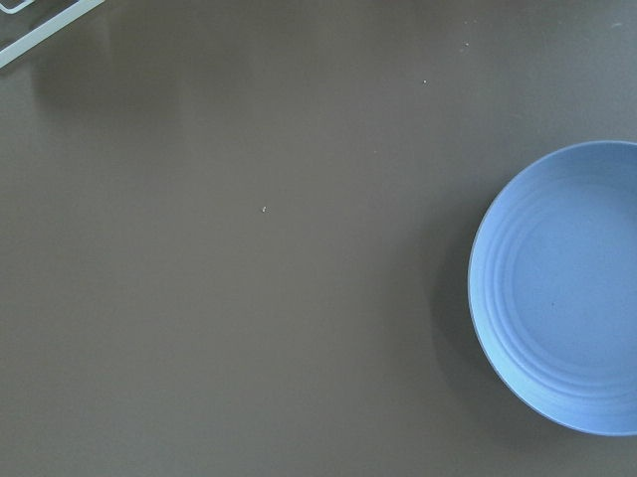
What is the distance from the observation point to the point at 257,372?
0.38 metres

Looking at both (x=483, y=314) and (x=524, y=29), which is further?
(x=524, y=29)

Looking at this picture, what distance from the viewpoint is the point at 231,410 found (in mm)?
374

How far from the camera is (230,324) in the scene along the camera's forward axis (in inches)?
14.88

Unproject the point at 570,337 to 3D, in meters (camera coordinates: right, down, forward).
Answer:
(0.205, 0.078, 0.376)

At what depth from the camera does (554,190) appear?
1.240ft

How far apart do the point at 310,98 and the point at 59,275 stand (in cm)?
25.4

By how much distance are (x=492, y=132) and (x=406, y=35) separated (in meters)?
0.11

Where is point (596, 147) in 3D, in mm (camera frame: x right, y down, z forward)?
(218, -74, 363)

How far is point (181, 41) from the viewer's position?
1.286ft

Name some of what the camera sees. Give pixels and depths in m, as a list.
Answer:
- plate [567,289]: 0.379 m

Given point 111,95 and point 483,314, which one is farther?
point 111,95

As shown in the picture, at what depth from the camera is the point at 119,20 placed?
1.290ft

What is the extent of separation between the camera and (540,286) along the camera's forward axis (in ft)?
1.24

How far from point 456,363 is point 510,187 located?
14.7 cm

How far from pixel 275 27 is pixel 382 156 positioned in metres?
0.14

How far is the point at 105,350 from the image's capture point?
1.236 feet
